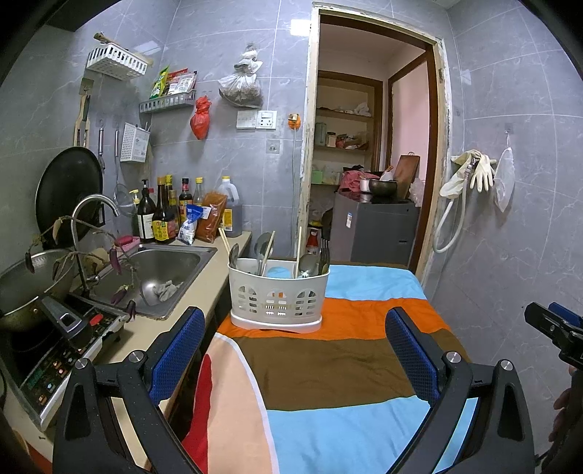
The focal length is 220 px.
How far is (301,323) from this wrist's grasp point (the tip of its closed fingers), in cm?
31.2

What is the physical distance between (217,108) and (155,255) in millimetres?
679

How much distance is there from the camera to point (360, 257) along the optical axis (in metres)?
1.469

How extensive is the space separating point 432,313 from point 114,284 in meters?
0.920

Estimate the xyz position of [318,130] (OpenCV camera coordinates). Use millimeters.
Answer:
(257, -1176, 2048)

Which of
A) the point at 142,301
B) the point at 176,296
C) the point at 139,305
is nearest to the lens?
the point at 139,305

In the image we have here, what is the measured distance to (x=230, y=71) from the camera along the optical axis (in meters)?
0.752

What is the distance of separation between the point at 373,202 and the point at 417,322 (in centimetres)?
107.0

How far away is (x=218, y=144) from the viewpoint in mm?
877

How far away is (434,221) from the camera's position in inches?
40.10

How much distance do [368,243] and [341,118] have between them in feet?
4.810

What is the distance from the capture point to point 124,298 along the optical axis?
0.379m

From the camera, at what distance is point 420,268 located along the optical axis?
1135 millimetres

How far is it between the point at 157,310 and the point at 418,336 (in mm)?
503

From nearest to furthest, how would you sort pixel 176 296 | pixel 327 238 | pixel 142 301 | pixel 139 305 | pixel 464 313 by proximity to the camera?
pixel 139 305 < pixel 176 296 < pixel 142 301 < pixel 464 313 < pixel 327 238

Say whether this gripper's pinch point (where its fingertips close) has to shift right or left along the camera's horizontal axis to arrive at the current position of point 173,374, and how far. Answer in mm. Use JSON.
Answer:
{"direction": "left", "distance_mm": 48}

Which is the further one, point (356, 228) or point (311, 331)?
point (356, 228)

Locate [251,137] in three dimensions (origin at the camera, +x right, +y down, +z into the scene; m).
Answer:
(-0.180, -0.468, 0.873)

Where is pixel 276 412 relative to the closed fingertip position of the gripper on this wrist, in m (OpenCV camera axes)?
(-0.023, 0.198, 0.118)

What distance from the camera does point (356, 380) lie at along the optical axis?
30.4 cm

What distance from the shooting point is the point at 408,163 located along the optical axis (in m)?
1.489

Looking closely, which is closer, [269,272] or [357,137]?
[269,272]

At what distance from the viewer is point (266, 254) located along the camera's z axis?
1.414ft

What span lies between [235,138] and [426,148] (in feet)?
4.198

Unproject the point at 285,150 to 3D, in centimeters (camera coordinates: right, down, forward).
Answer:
(-3.4, -41.1, 90.2)

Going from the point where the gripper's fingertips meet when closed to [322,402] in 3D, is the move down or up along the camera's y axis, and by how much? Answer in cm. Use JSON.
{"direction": "down", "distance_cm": 19.3}

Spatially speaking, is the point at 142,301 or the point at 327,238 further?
the point at 327,238
